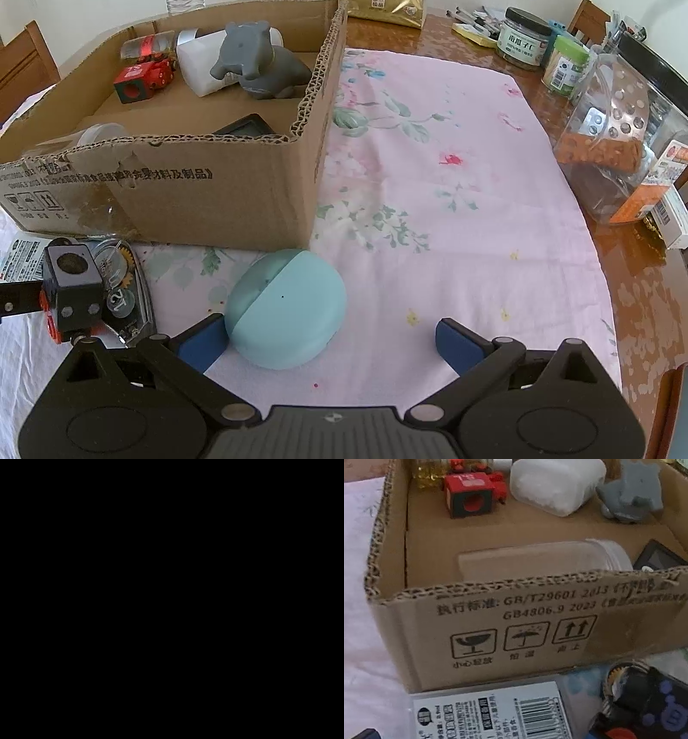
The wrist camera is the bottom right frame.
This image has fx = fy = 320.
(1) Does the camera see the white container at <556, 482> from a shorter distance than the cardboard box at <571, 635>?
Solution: No
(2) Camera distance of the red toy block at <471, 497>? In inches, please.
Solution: About 9.7 in
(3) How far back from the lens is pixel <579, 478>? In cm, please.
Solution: About 25.8 cm
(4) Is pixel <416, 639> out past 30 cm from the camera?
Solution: No
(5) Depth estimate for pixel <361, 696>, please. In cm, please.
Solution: About 15.5 cm
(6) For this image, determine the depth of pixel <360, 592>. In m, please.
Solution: About 0.207 m
